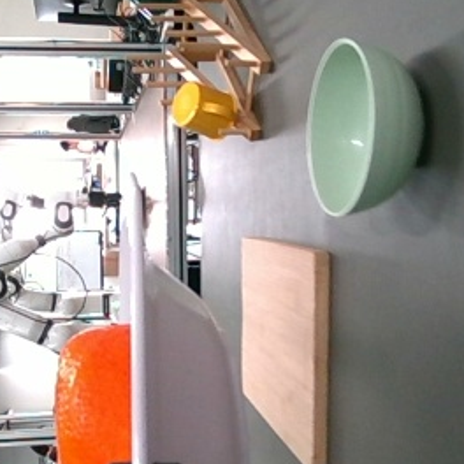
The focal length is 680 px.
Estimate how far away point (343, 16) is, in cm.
64.6
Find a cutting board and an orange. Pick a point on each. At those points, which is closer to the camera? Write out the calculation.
Cutting board: pixel (285, 278), depth ~ 81.4 cm
Orange: pixel (94, 368), depth ~ 22.7 cm
Depths: 22.7 < 81.4
Closer to the camera: orange
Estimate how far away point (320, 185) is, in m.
0.583
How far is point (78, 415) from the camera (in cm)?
22.3
